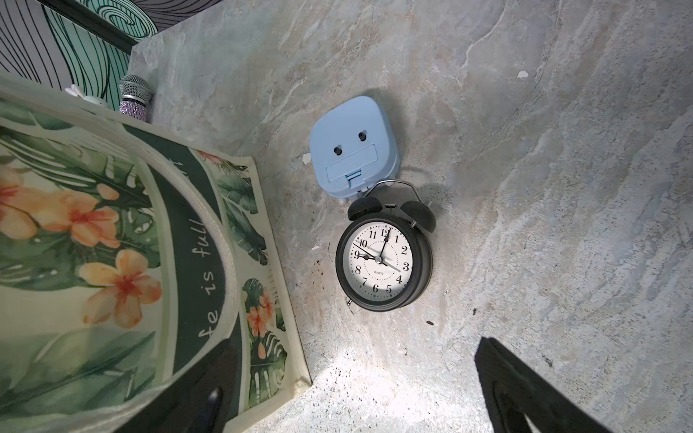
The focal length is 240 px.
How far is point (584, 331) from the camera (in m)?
0.190
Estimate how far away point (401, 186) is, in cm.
26.7
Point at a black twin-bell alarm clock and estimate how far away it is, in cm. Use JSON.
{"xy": [383, 259], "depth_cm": 22.8}
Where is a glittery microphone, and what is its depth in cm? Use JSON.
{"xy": [135, 97], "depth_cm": 49.1}
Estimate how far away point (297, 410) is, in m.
0.274
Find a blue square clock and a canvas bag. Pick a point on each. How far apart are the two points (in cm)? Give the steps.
Blue square clock: pixel (354, 149), depth ≈ 25.5 cm
Canvas bag: pixel (112, 244), depth ≈ 16.4 cm
Difference in the image plane ≈ 18.4 cm
Depth difference = 25.5 - 16.4 = 9.1 cm
Total distance = sqrt(difference in the image plane^2 + depth difference^2) = sqrt(18.4^2 + 9.1^2) = 20.5 cm
